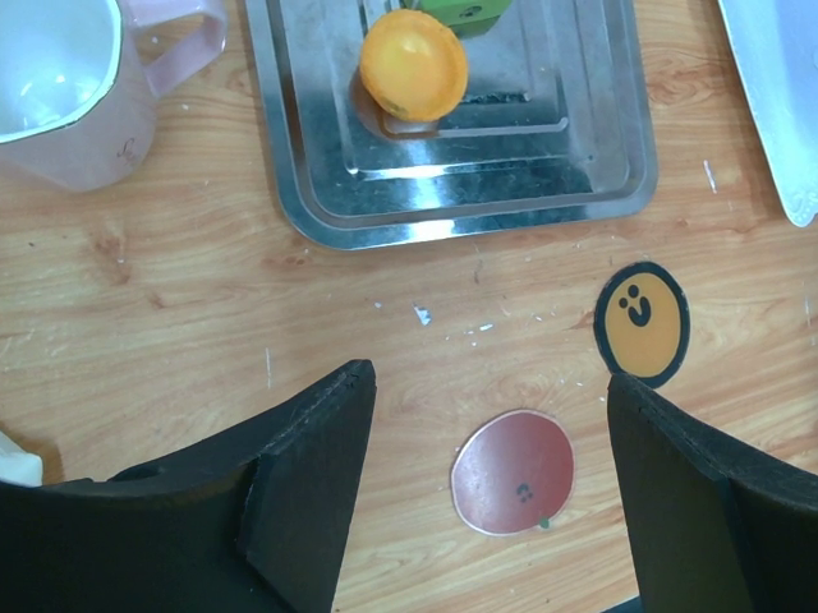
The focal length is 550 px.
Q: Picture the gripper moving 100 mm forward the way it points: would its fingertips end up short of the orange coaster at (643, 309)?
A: yes
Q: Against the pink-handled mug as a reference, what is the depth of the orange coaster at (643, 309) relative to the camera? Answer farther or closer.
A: farther
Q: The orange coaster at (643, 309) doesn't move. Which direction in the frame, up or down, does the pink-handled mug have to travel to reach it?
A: down
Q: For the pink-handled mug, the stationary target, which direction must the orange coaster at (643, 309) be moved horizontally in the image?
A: left
